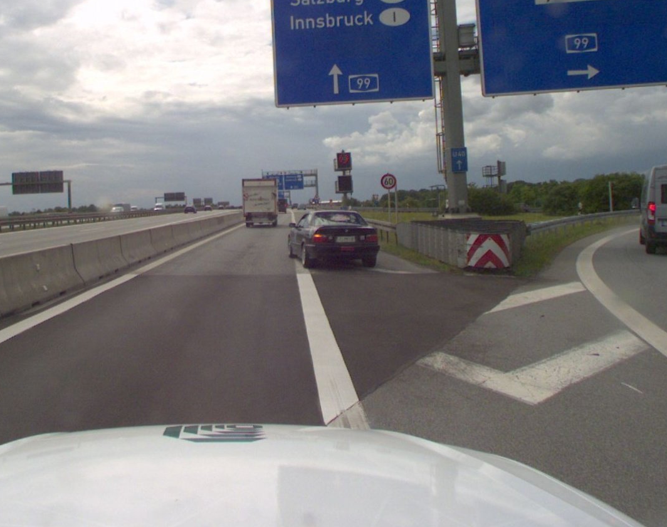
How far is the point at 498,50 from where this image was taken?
22.8m

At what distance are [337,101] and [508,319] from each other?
15434 mm

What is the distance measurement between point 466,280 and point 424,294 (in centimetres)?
207

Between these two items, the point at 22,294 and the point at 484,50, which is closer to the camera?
the point at 22,294

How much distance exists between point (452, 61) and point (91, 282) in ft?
54.1

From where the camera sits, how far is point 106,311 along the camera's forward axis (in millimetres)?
8446

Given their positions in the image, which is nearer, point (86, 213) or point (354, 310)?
point (354, 310)

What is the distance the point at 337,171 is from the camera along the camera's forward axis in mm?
63710

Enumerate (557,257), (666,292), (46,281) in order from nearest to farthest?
(46,281)
(666,292)
(557,257)

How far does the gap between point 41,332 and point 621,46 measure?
74.5 ft

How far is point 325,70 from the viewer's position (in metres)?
22.2

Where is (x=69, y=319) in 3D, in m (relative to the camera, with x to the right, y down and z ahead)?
(-3.58, 0.79, 7.82)

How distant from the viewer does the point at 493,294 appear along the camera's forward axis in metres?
10.6

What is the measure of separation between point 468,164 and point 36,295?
1789 cm

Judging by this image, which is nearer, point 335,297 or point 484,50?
point 335,297

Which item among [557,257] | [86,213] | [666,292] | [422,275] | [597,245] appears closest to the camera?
[666,292]

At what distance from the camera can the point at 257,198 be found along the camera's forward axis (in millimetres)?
37713

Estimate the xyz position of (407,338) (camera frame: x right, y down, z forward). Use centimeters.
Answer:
(73, 79, 712)

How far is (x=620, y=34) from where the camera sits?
915 inches

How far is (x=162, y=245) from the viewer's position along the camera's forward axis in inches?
761

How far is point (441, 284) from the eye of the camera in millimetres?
11641

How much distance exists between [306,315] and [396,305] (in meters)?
1.45

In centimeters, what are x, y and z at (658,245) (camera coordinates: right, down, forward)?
(874, -60, 1932)
